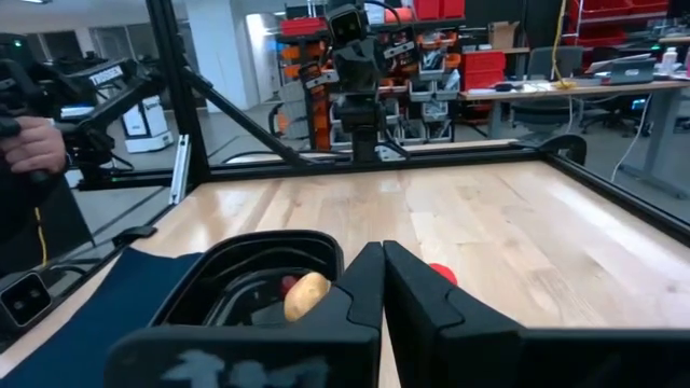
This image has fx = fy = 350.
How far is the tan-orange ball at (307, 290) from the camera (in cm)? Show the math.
True size ≈ 5.1 cm
Opposite edges: (285, 314), (323, 275)
Size in pixels = √((323 - 285)² + (314 - 275)²) = 54 px
Depth = focal length × true size / size in pixels = 350 × 5.1 / 54 = 33.1 cm
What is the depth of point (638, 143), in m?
3.07
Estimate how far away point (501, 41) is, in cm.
341.7
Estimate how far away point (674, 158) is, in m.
2.80
